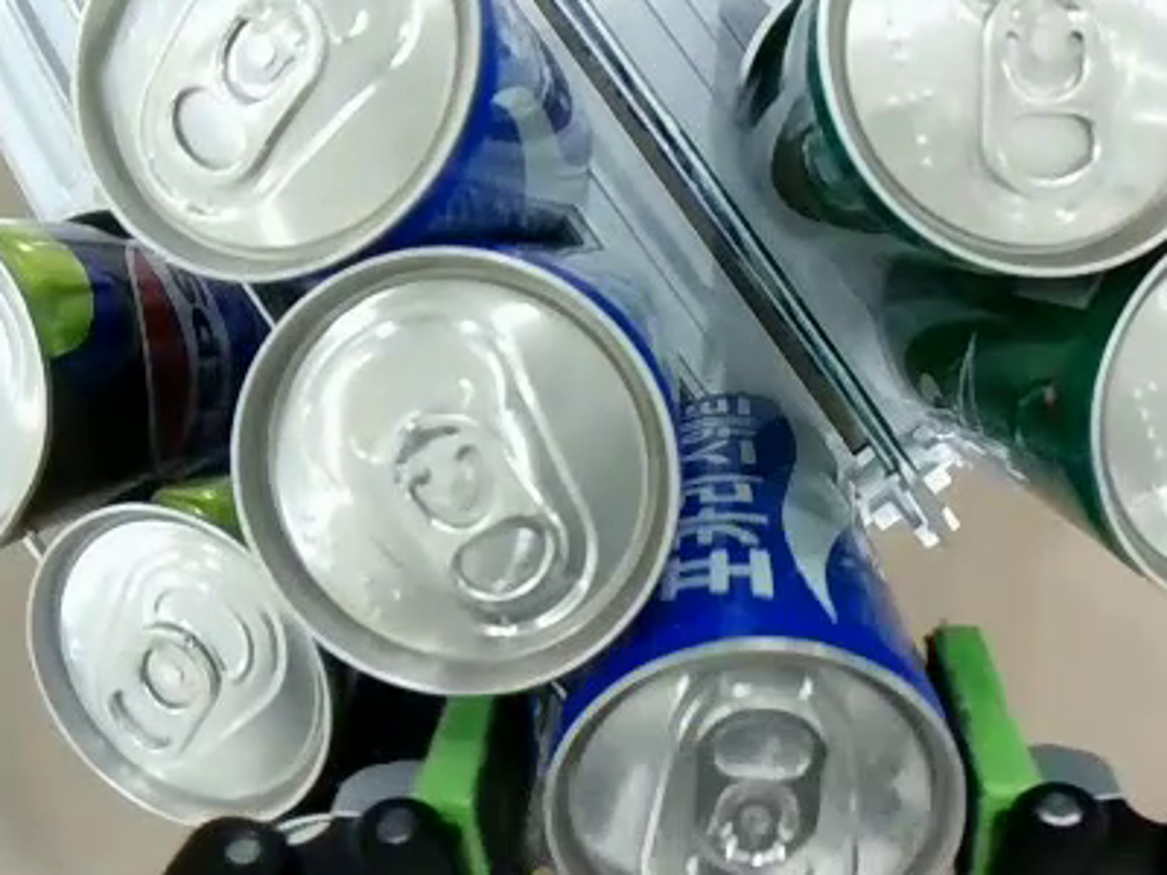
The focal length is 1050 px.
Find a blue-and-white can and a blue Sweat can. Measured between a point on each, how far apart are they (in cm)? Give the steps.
Blue-and-white can: at (313, 88), depth ≈ 11.0 cm
Blue Sweat can: at (757, 783), depth ≈ 11.0 cm
Offset in the image plane ≈ 9.2 cm
Depth offset = 11.0 − 11.0 = 0.0 cm
Straight-line distance = √(offset in the image plane² + depth offset²) = √(9.2² + 0.0²) = 9.2 cm
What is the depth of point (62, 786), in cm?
26.3
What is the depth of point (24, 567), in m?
0.254
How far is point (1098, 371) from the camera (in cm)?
11.7
